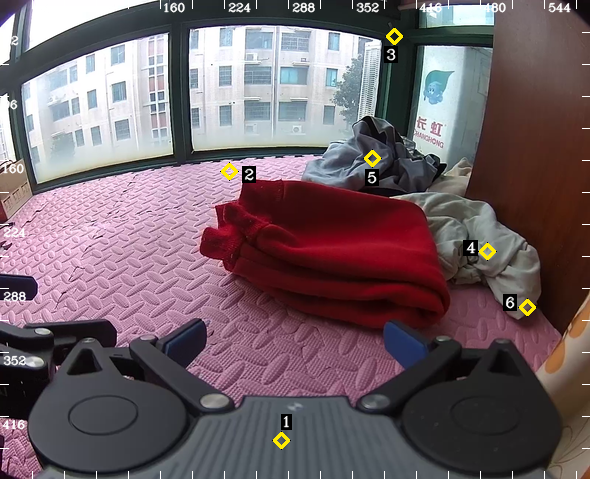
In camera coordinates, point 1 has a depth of 1.7 inches.
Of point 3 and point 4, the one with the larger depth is point 3.
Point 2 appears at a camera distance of 24.2 inches.
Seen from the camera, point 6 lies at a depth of 8.8 inches.
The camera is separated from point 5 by 18.7 inches.
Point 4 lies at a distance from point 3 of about 27.6 inches.
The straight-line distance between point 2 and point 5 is 13.0 inches.
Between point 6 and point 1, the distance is 12.8 inches.
